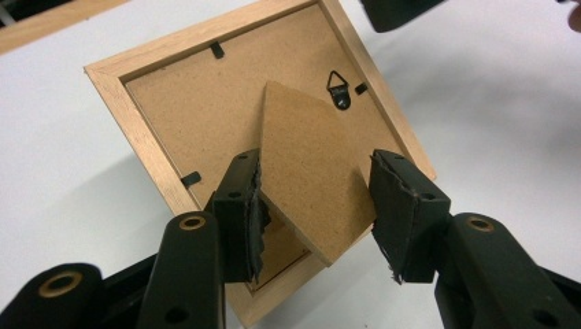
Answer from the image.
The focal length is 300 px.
1. what's the real distance the surface at (97, 255) to the surface at (118, 214)
Answer in inches.
The actual distance between the surface at (97, 255) and the surface at (118, 214) is close to 1.0 inches.
2. Distance, the surface at (181, 54) to the surface at (361, 71) in inches?
Straight-line distance, the surface at (181, 54) to the surface at (361, 71): 3.5 inches.
3. how much further back is the surface at (99, 191) compared to the surface at (181, 54)
Answer in inches.
The additional distance from the camera to the surface at (99, 191), beyond the surface at (181, 54), is 2.8 inches.
4. Taking depth into account, what's the distance between the surface at (99, 191) and the surface at (55, 203) in inches?
The distance from the surface at (99, 191) to the surface at (55, 203) is 1.0 inches.
5. How much distance separates the camera from the surface at (361, 71) in inches?
The photo places the surface at (361, 71) at a depth of 6.1 inches.
6. What's the depth of the surface at (517, 173) in this frame in inches?
The camera sees the surface at (517, 173) at a depth of 7.3 inches.
7. What's the distance from my viewpoint to the surface at (55, 203) in inches?
From the viewpoint of this photo, the surface at (55, 203) is 7.1 inches away.
8. Give me the depth of the surface at (97, 255). Answer in inches.
The photo places the surface at (97, 255) at a depth of 6.3 inches.
